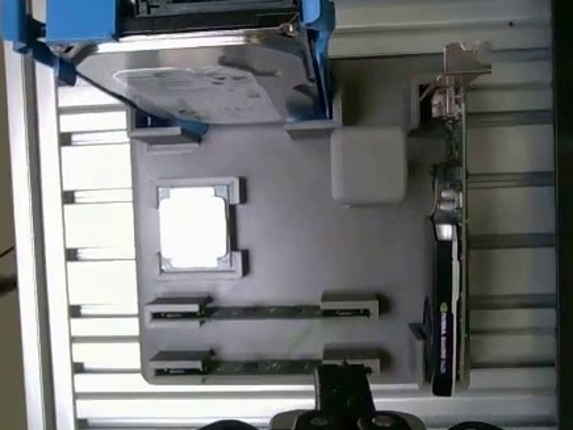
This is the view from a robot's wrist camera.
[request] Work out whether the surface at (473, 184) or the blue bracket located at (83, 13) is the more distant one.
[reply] That would be the surface at (473, 184).
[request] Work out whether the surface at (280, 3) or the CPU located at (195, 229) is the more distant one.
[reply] That would be the CPU located at (195, 229).
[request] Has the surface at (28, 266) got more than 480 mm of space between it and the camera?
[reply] Nope.
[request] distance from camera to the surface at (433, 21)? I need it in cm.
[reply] 33.2 cm from the camera.
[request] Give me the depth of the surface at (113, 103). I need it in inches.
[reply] The camera is 13.9 in from the surface at (113, 103).
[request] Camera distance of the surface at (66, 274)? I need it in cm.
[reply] Close to 36.0 cm.
